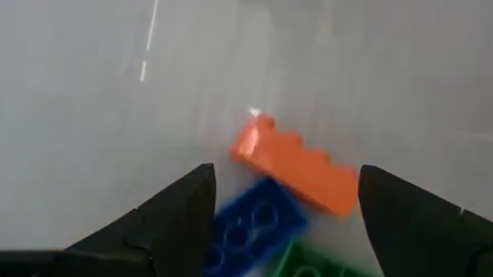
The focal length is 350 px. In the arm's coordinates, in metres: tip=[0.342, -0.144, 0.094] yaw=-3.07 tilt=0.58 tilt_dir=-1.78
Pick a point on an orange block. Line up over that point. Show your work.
Orange block: pixel (269, 148)
Going straight down, the gripper lands at: (256, 183)
Gap right in the image ≈ 0.005 m
Gap up in the image ≈ 0.016 m
Image right, in the arm's axes = (cos(yaw), sin(yaw)) = (cos(-3.07), sin(-3.07)) = (-0.997, -0.072)
Image up, in the arm's axes = (-sin(yaw), cos(yaw)) = (0.072, -0.997)
Move = gap right * image right + gap up * image up = 0.005 * (-0.997, -0.072) + 0.016 * (0.072, -0.997) = (-0.004, -0.016) m
Goal = tip + move = (0.342, -0.144) + (-0.004, -0.016) = (0.338, -0.160) m
Length of the move = sqrt((-0.004)^2 + (-0.016)^2) = 0.016 m
Already lined up (within 0.02 m)? 0.016 < 0.02, so yes
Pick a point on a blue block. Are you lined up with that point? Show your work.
Blue block: pixel (257, 223)
Going straight down, the gripper lands at: (256, 183)
Gap right in the image ≈ 0.001 m
Gap up in the image ≈ -0.018 m
Image right, in the arm's axes = (cos(yaw), sin(yaw)) = (cos(-3.07), sin(-3.07)) = (-0.997, -0.072)
Image up, in the arm's axes = (-sin(yaw), cos(yaw)) = (0.072, -0.997)
Move = gap right * image right + gap up * image up = 0.001 * (-0.997, -0.072) + (-0.018) * (0.072, -0.997) = (-0.002, 0.018) m
Goal = tip + move = (0.342, -0.144) + (-0.002, 0.018) = (0.340, -0.126) m
Length of the move = sqrt((-0.002)^2 + 0.018^2) = 0.018 m
Lined up (within 0.02 m)? 0.018 < 0.02, so yes
